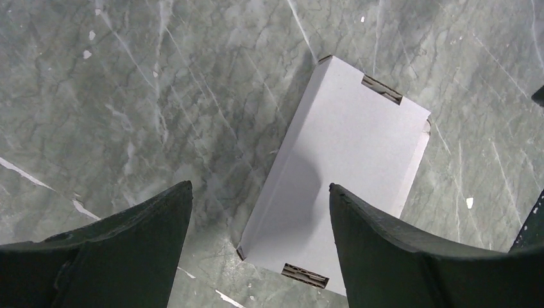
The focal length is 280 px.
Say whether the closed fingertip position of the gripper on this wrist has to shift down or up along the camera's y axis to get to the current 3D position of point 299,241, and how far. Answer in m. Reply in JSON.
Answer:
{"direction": "down", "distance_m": 0.033}

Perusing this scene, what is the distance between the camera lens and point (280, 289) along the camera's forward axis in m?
0.191

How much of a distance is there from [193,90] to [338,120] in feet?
0.292

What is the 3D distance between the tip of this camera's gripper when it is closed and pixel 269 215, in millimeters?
19

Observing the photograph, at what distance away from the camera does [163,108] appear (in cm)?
16.3

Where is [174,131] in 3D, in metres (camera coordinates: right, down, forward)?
(-0.058, -0.014, 0.165)

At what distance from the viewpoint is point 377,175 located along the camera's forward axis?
0.172m

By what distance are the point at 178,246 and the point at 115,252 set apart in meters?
0.054

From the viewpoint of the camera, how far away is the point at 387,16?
20.7cm

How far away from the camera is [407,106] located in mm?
176

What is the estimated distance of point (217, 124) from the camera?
0.173 metres

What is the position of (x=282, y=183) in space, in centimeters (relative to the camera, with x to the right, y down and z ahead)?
(0.6, 1.6, 15.9)

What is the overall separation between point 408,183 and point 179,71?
0.543ft

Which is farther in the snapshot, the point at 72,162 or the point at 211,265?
the point at 211,265

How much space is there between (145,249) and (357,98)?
138mm

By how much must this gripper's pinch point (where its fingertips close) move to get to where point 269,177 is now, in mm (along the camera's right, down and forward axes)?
(5, -4, 27)

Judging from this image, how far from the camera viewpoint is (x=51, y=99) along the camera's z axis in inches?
5.74

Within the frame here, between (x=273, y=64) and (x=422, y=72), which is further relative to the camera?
(x=422, y=72)

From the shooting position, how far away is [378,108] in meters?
0.172

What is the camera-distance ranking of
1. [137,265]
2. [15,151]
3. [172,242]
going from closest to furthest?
[137,265] < [172,242] < [15,151]

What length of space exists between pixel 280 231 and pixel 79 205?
0.113 meters

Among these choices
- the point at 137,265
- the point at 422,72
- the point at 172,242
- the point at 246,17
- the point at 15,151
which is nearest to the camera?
the point at 137,265

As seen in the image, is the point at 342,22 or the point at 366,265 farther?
the point at 342,22

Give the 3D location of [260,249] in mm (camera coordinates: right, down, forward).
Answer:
(-6, 53, 157)

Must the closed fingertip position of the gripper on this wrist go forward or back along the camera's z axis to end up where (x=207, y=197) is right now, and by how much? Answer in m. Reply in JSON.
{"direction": "forward", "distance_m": 0.024}

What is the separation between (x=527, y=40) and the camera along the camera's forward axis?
0.254m

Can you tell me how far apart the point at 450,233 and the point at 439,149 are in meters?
0.075
